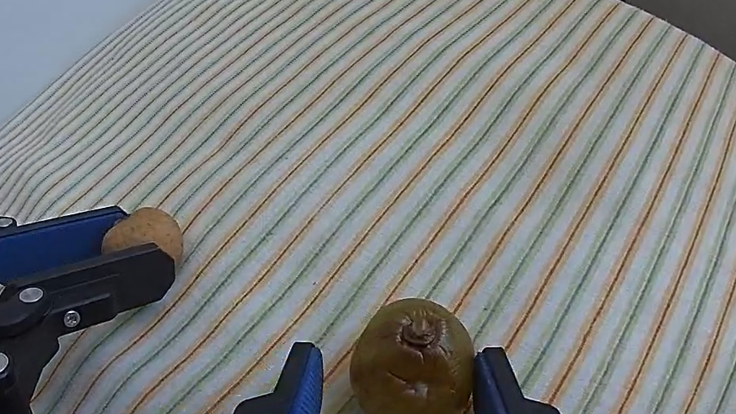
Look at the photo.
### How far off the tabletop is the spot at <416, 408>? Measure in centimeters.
1.6 cm

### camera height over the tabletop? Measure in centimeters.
13.3 cm

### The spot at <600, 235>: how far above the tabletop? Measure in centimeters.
0.0 cm

